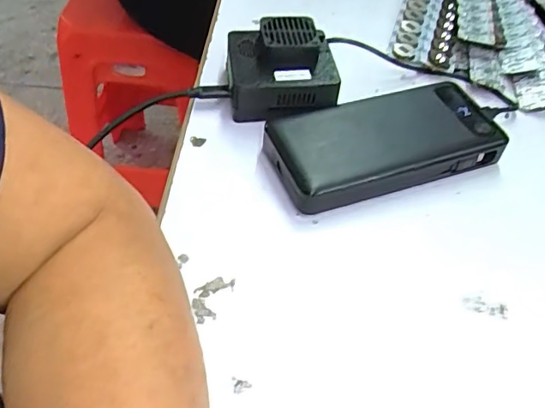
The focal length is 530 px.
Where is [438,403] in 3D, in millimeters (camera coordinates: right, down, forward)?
(83, 99, 264)

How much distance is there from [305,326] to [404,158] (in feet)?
0.434

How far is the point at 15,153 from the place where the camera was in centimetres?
20.7

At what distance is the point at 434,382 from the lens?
271mm

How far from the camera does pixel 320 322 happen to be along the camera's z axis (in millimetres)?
291

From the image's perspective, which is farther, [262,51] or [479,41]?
[479,41]

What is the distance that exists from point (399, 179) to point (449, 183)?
0.167ft

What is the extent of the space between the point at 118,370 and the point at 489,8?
1.547 ft

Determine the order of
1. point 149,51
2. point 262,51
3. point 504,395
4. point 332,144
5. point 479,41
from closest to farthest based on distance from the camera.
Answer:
point 504,395, point 332,144, point 262,51, point 479,41, point 149,51

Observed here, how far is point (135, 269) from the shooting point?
8.93 inches

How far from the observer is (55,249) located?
22.6 centimetres

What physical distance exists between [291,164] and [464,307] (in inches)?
5.29

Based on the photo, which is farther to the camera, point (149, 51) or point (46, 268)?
point (149, 51)

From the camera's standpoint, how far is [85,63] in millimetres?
975

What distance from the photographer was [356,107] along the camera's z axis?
37.9 centimetres

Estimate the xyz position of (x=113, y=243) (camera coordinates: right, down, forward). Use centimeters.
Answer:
(-6.9, 1.7, 23.0)

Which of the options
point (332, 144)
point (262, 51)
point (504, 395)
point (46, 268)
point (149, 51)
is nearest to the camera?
point (46, 268)

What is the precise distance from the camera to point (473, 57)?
46.6 centimetres

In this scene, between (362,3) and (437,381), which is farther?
(362,3)

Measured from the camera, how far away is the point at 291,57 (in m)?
0.386

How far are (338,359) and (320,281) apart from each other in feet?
0.160

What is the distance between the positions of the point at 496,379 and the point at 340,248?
11.1 centimetres

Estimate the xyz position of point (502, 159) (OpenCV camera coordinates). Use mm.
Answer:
(166, -32, 381)
